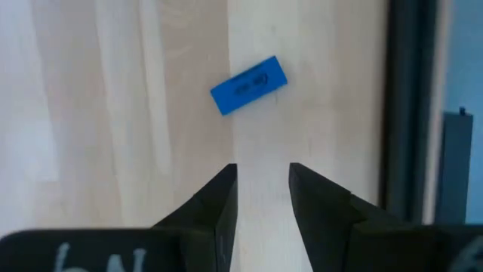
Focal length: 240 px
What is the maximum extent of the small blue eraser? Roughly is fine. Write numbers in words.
Five centimetres.
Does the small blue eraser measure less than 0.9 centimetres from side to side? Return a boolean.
False
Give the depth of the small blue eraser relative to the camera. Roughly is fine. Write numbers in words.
Sixteen centimetres.
